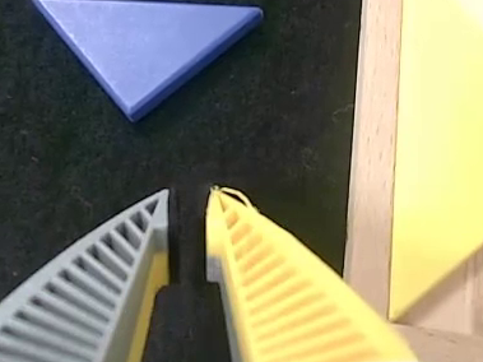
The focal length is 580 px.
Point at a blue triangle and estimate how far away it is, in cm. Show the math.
Pixel: (142, 50)
Edge pixels: (142, 117), (148, 2)
Apparent size = √((148 - 142)² + (117 - 2)²) = 115 px
Real size ≈ 3.2 cm
Distance = focal length · real size / apparent size = 580 · 3.2 / 115 = 16.1 cm
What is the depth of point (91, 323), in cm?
9.2
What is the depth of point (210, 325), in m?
0.14
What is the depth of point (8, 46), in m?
0.17
